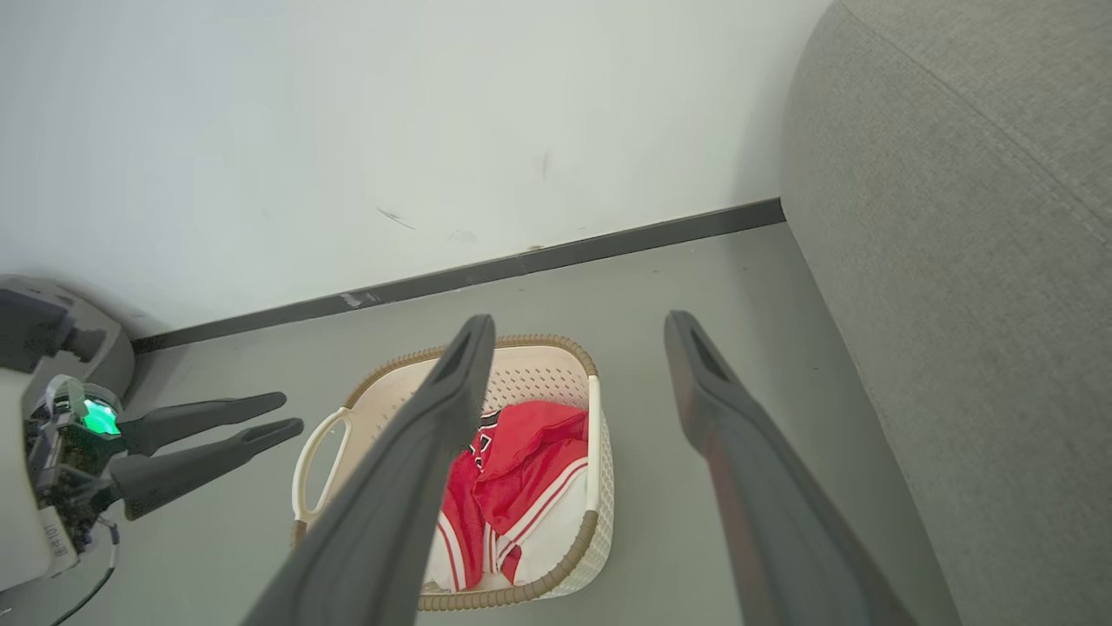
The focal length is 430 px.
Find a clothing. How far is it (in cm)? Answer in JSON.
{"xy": [515, 494], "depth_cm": 44.3}
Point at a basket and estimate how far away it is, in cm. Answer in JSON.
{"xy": [542, 368], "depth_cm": 45.2}
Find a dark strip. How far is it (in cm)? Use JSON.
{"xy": [762, 214], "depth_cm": 59.5}
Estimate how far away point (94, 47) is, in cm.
45.7
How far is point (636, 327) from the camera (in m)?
0.58
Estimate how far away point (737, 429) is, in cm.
7.2
